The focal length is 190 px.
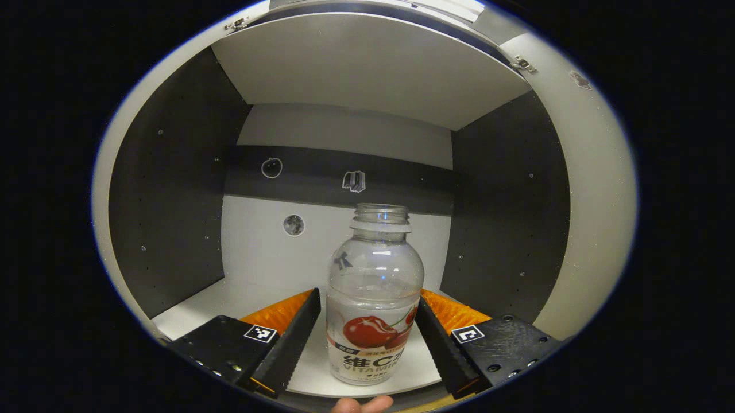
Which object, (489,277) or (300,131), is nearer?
(489,277)

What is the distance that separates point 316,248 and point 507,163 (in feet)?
1.167

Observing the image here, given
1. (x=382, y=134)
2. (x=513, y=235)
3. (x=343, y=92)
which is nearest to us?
(x=513, y=235)

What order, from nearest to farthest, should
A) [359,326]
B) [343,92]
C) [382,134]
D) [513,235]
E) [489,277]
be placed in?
[359,326] < [513,235] < [489,277] < [343,92] < [382,134]

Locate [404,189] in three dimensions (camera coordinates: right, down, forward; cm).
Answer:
(6.1, -4.3, 33.9)

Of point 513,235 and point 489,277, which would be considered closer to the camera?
point 513,235

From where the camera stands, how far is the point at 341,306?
0.085 m

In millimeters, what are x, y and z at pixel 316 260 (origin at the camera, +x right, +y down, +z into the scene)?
(-100, 103, 313)

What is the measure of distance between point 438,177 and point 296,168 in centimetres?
27.3

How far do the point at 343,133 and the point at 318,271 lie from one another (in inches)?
11.45

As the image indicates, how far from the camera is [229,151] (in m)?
0.255

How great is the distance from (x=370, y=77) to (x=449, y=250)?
0.398 meters

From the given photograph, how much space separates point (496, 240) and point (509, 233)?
0.029 metres

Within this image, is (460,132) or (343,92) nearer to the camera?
(343,92)

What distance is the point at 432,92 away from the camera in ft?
0.777

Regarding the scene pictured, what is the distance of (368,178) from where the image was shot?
325 millimetres

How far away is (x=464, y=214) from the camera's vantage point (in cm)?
32.7

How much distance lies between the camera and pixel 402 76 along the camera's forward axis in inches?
8.18

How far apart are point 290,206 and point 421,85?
31.9 centimetres

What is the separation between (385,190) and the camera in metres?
0.332

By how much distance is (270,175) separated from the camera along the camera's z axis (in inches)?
11.41

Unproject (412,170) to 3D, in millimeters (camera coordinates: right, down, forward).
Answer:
(78, -85, 341)

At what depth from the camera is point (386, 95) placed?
0.267 meters
